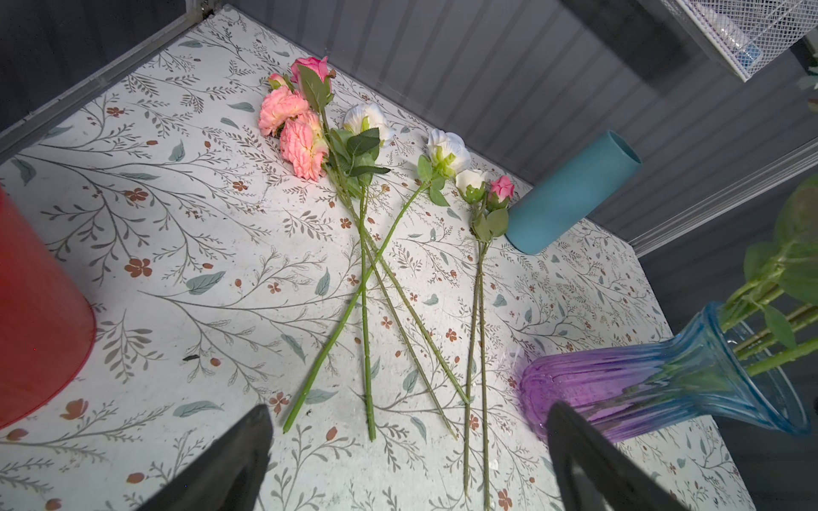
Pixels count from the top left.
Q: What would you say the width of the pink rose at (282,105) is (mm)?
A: 37 millimeters
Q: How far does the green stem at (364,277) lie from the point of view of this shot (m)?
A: 0.335 meters
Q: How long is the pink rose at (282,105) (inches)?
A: 2.4 inches
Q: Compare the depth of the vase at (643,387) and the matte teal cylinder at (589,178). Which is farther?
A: The matte teal cylinder
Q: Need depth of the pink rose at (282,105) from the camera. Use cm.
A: 36.0 centimeters
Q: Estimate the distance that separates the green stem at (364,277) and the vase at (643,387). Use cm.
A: 29.8 centimeters
